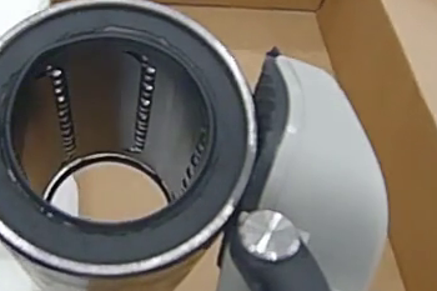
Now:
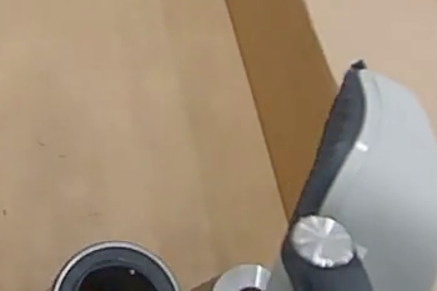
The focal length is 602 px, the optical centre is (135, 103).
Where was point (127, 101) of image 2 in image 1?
hidden
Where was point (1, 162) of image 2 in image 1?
[142, 206]
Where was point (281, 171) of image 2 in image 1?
[392, 230]
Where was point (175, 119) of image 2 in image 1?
hidden
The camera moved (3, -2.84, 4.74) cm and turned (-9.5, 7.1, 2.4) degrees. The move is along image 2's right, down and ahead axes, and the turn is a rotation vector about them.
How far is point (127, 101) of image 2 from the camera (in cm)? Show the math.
In image 1: hidden, so can't triangulate
Depth ≈ 33.9 cm
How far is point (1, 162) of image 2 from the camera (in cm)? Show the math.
In image 1: (142, 206)
Lens distortion: small
With the camera's turn undone = (142, 206) rotated by (9.5, -7.1, -2.4) degrees = (70, 107)
Shift in x = 70 − 1 = 69 px
Pixels from centre = 70 − 135 = -65 px
Depth = (focal length × move right − pixels from centre × move ahead) / shift = (602 × 3 − (-65) × 4.74) / 69 = (1806 − (-308.1)) / 69 = 2114.1 / 69 = 30.6 cm
